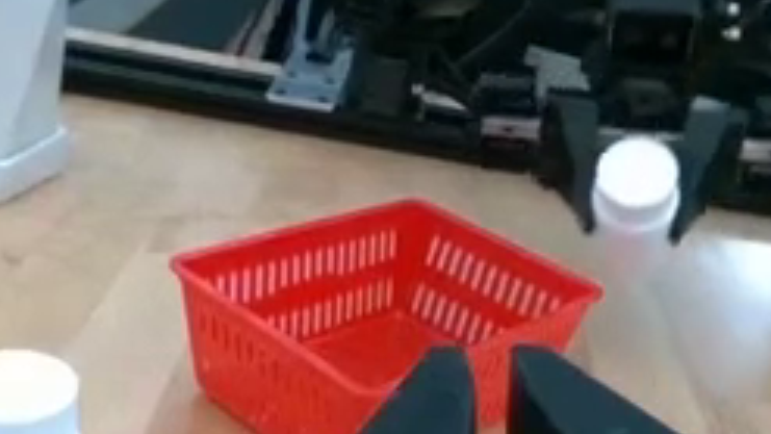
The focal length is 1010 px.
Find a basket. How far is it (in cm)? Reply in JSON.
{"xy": [379, 316], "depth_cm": 49.5}
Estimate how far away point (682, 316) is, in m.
0.562
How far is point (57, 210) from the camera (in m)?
0.551
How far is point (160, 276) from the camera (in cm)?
50.2
